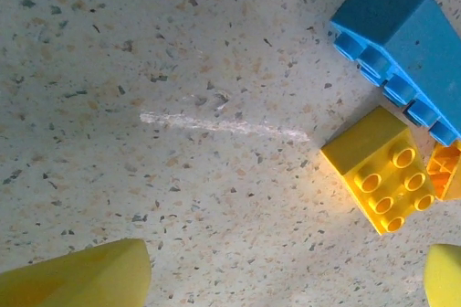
- the yellow lego at (x=375, y=157) side relative to gripper (left/right): right
- claw tip to the blue lego at (x=393, y=27) distance (centimetres): 7
- lens-to-yellow lego at (x=375, y=157) distance (centimetres): 13
